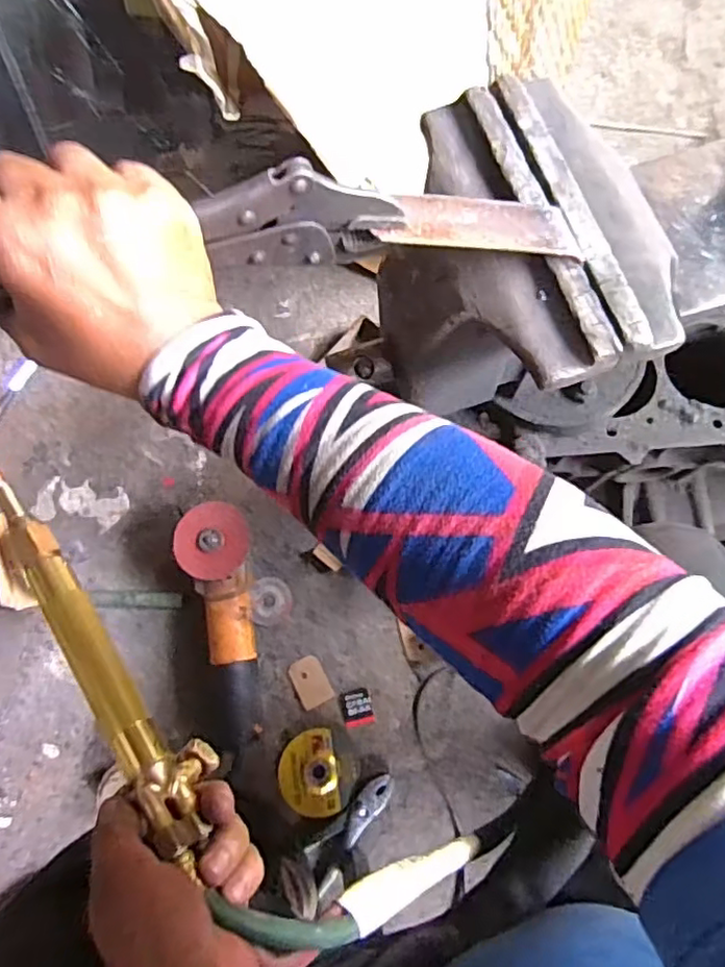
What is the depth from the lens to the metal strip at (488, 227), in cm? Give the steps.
Edges: (370, 227), (577, 243)
Real size across the view ≈ 11.4 cm
Size in pixels = sqrt((577 - 370)^2 + (243 - 227)^2) = 208 px
Focal length ≈ 640 px
Depth = focal length * real size / size in pixels = 640 * 11.4 / 208 = 35.1 cm
